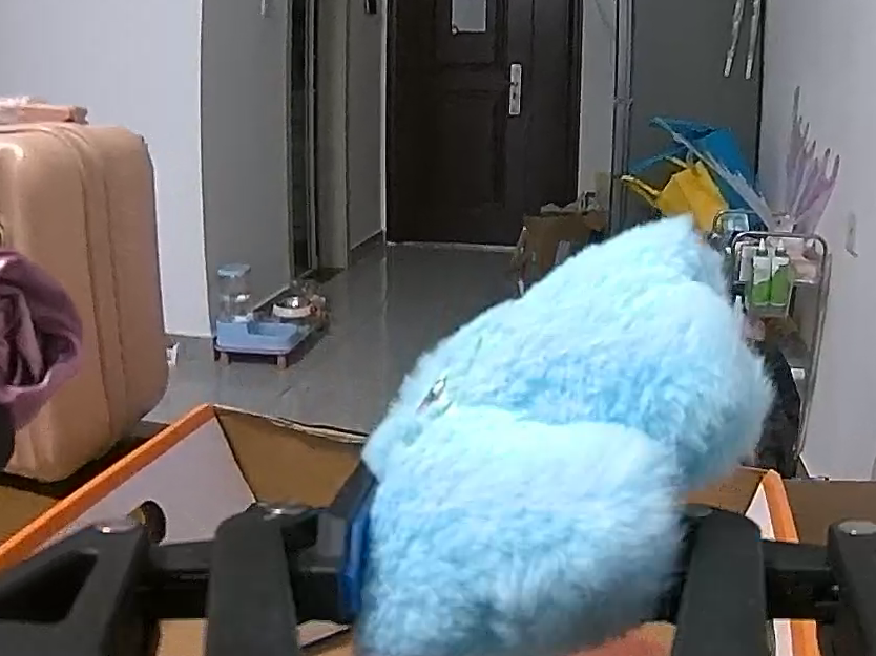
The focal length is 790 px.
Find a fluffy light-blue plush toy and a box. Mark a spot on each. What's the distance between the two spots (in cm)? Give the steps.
Fluffy light-blue plush toy: at (536, 460), depth ≈ 9.7 cm
Box: at (209, 464), depth ≈ 43.8 cm
Offset across the image ≈ 19.0 cm
Depth offset = 43.8 − 9.7 = 34.1 cm
Straight-line distance = √(offset across the image² + depth offset²) = √(19.0² + 34.1²) = 39.0 cm
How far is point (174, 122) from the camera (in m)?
2.651
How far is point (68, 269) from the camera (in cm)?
43.7
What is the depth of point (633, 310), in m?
0.107
